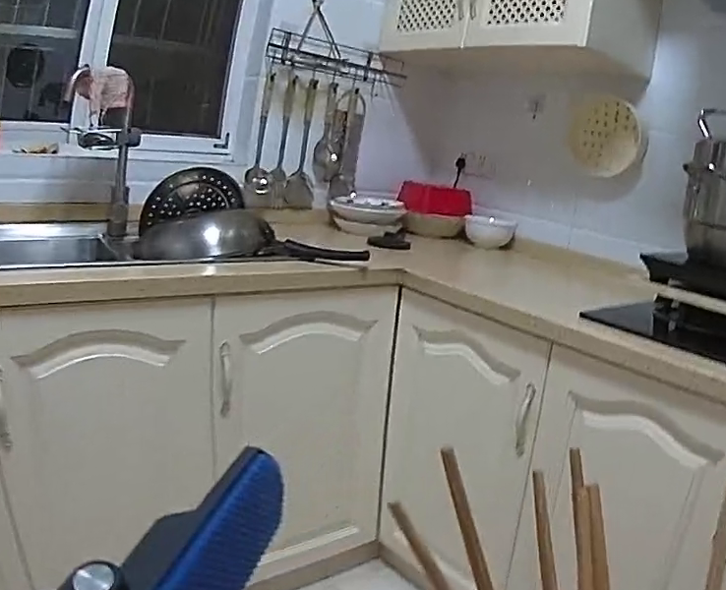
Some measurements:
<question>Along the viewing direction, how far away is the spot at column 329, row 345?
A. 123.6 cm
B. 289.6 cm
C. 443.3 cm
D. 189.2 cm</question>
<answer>A</answer>
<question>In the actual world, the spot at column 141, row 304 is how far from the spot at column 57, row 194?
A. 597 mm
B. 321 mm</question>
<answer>A</answer>
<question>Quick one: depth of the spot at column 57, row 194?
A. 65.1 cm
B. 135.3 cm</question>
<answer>B</answer>
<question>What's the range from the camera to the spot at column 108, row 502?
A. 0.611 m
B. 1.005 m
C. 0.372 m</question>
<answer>B</answer>
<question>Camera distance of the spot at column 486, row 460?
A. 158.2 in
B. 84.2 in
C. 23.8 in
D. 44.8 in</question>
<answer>D</answer>
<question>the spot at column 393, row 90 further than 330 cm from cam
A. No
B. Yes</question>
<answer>A</answer>
